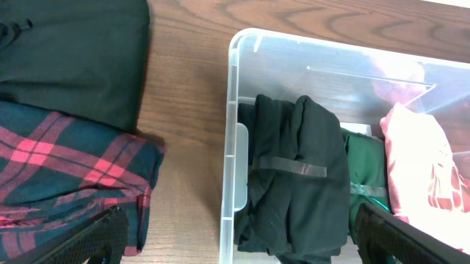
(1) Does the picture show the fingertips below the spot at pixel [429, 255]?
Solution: no
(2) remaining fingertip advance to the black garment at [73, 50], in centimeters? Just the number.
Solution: 23.6
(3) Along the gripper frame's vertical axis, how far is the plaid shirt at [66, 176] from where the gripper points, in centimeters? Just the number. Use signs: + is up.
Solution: -8.0
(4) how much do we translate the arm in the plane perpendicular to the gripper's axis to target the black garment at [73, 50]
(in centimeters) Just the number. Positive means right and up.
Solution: [-20.2, 3.4]
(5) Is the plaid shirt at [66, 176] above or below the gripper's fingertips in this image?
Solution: above
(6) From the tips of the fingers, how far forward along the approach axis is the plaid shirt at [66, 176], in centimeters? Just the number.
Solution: 13.3
